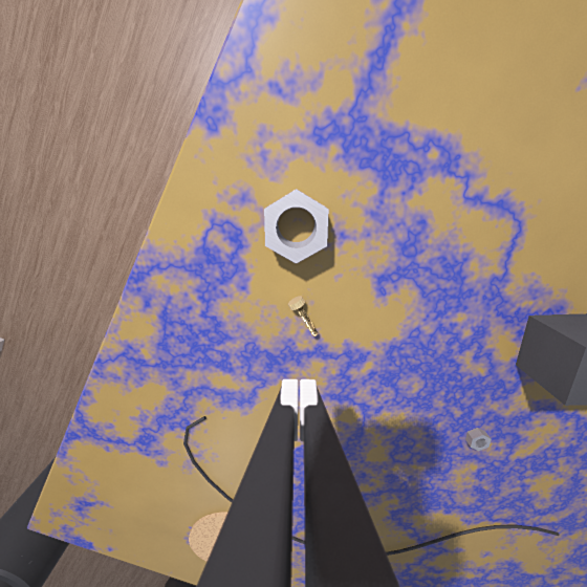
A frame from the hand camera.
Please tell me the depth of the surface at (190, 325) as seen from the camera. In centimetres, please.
22.3 centimetres from the camera.
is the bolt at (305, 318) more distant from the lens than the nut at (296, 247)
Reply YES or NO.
YES
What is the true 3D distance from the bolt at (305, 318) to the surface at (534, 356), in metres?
Close to 0.172 metres.
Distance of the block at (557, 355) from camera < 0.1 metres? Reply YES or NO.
NO
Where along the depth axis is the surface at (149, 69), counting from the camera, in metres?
I'd say 0.931 metres.
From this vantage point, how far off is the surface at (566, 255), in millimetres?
Maybe 200 millimetres.
